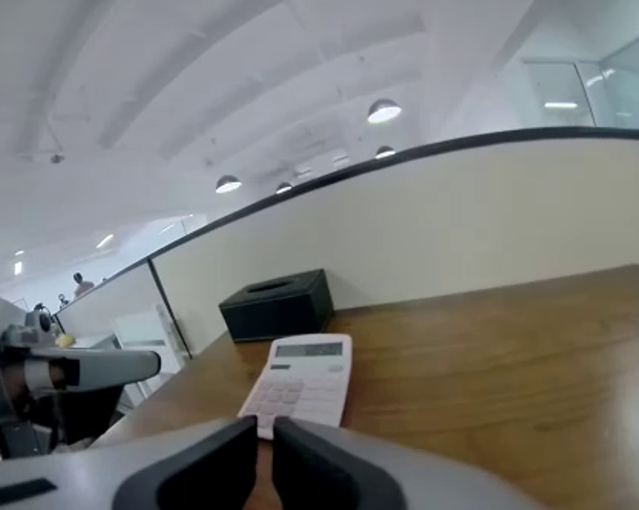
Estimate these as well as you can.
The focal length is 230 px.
* **distance camera to the spot at <377, 225>:** 44.4cm
* **the spot at <429, 346> distance from lens:** 29.4cm
* **the spot at <242, 181> depth from viewpoint:** 536.8cm
* **deeper object, the spot at <161, 320> vs the spot at <403, 227>:** The spot at <161, 320>
